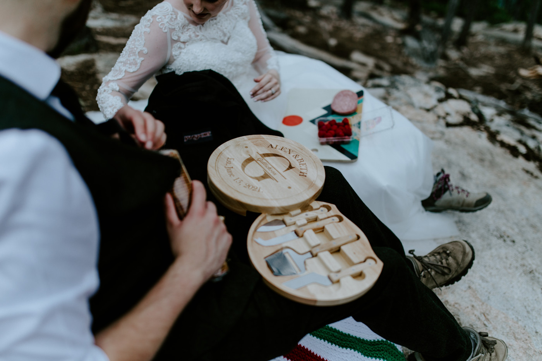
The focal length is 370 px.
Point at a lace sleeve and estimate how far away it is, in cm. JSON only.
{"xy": [137, 60], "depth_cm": 84.0}
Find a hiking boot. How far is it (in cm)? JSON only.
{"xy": [478, 348], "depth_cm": 74.5}
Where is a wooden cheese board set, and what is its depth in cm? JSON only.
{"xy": [292, 221], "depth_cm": 60.5}
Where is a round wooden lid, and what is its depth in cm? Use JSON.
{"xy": [264, 174], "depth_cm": 66.5}
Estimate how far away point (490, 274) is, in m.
0.987
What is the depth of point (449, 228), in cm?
108.8
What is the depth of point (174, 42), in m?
0.885
